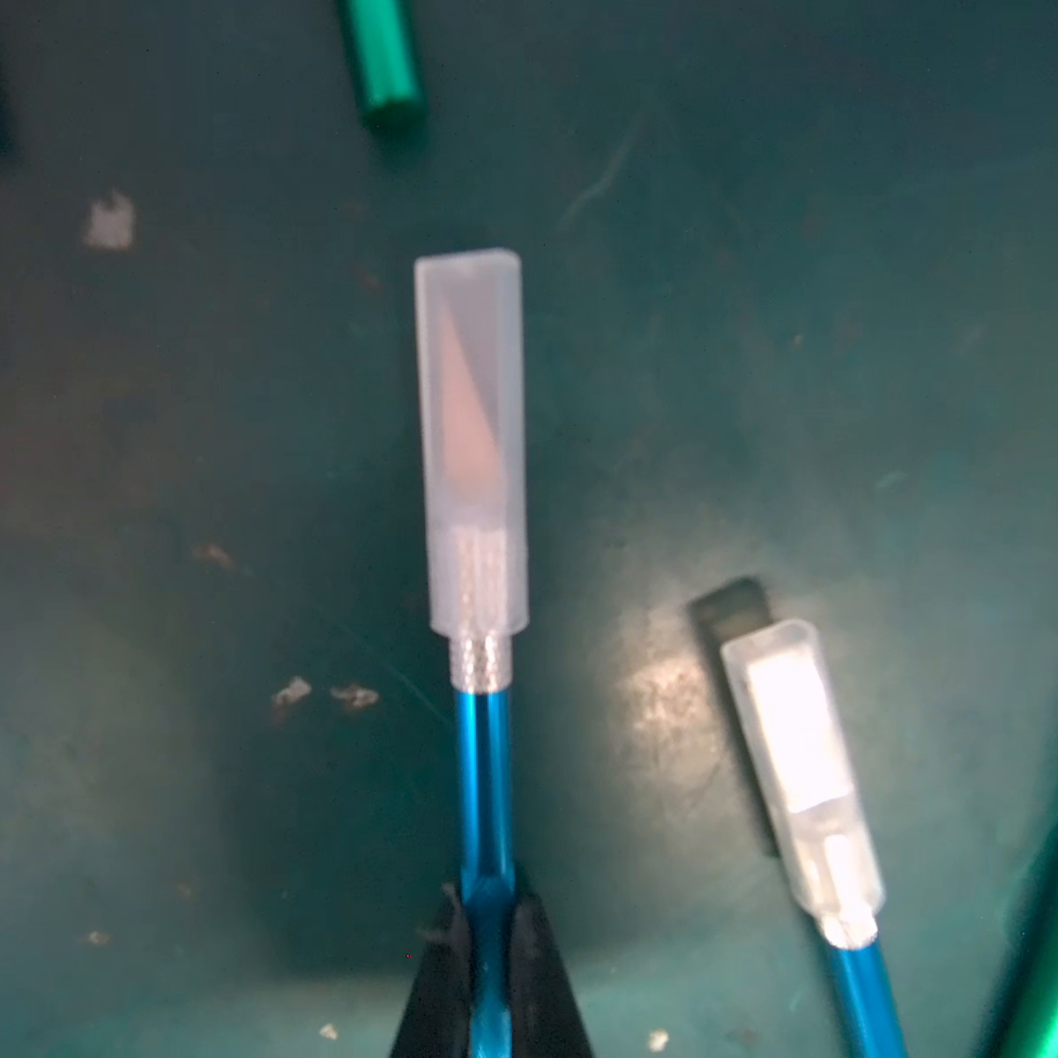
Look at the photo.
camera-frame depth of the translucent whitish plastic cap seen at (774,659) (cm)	7.9
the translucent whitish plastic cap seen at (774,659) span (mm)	49
